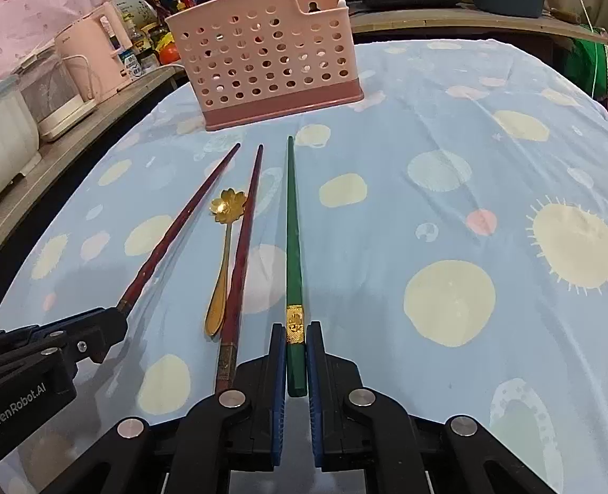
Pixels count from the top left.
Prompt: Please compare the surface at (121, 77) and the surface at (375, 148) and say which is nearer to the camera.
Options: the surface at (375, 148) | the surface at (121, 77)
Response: the surface at (375, 148)

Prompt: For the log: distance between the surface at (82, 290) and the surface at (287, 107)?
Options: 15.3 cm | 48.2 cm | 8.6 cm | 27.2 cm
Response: 27.2 cm

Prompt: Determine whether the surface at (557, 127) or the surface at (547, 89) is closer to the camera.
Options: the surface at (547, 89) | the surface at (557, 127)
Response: the surface at (557, 127)

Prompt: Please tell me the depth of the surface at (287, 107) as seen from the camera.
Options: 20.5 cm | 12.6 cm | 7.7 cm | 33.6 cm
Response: 33.6 cm

